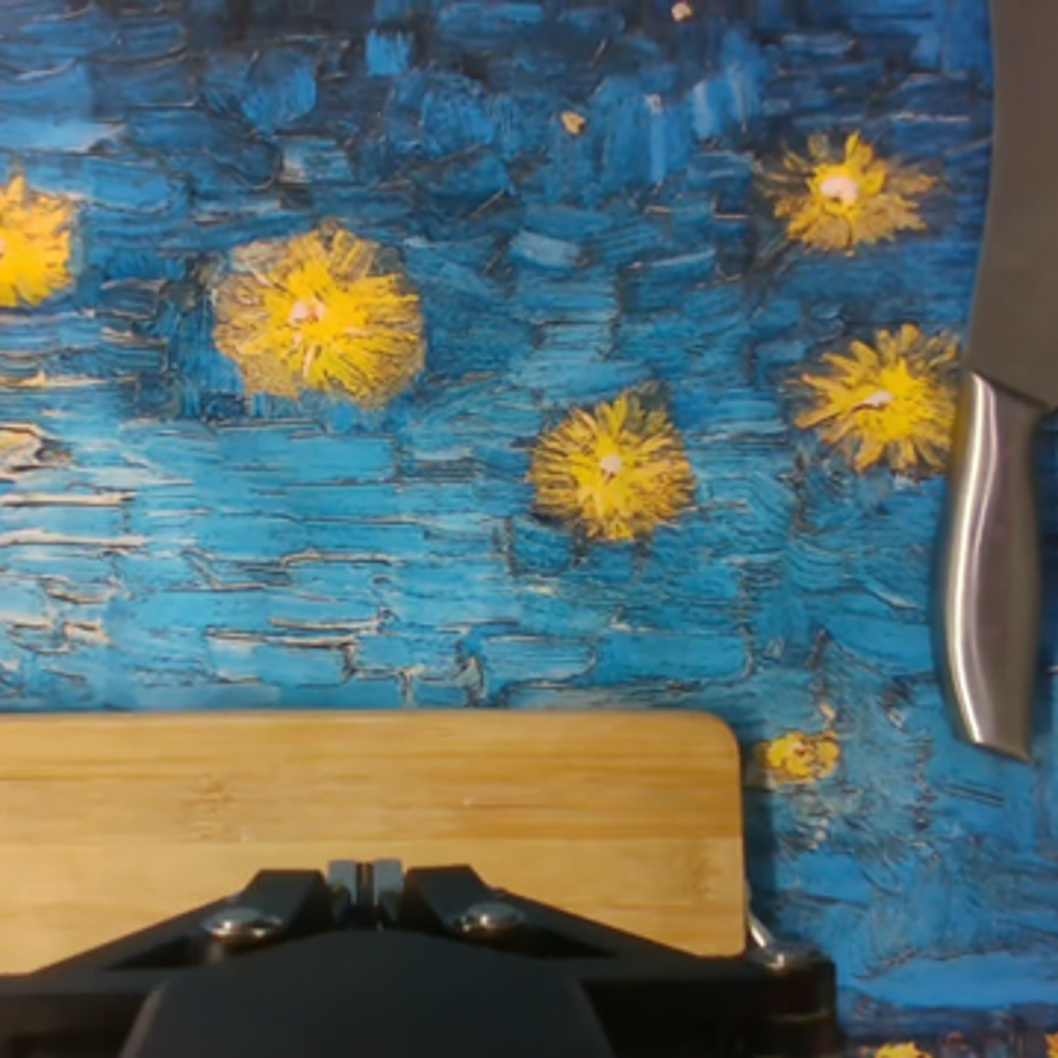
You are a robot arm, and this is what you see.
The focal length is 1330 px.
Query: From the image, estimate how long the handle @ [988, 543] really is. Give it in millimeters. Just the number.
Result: 113
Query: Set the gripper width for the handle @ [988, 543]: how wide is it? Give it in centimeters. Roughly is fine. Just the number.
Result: 3
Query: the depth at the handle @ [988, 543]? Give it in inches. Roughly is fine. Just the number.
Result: 17
